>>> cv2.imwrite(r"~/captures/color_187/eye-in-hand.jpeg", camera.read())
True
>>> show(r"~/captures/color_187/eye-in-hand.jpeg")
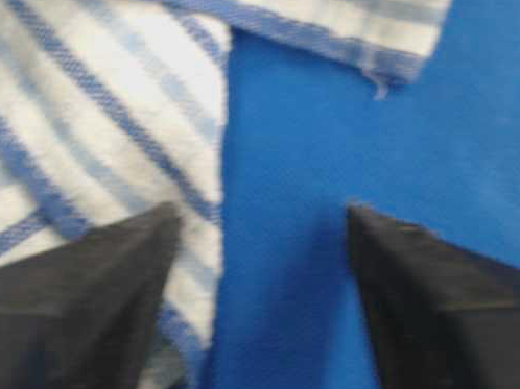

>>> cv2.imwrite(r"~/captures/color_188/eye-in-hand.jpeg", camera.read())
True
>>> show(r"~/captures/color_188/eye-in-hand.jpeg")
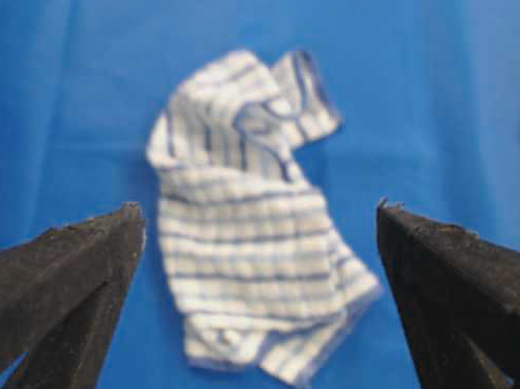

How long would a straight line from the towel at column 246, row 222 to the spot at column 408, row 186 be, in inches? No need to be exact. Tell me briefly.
About 4 in, straight-line.
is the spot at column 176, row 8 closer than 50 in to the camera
yep
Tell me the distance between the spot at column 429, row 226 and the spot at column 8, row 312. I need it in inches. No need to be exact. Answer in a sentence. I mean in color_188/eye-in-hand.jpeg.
I'd say 3 in.
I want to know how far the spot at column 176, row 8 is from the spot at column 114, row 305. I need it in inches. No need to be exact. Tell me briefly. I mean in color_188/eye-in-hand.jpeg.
Roughly 17 in in a straight line.
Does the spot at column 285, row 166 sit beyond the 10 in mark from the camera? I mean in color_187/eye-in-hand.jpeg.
nope
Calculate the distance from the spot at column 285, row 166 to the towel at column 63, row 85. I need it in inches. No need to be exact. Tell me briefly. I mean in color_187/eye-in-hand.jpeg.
Looks like 2 in.
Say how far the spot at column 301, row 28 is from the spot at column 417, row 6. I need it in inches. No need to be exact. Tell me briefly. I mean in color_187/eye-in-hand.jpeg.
Somewhere around 1 in.
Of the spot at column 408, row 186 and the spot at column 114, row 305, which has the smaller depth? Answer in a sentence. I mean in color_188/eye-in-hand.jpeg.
The nearer one is the spot at column 114, row 305.
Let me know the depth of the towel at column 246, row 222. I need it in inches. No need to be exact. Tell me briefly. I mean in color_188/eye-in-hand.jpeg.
Somewhere near 17 in.
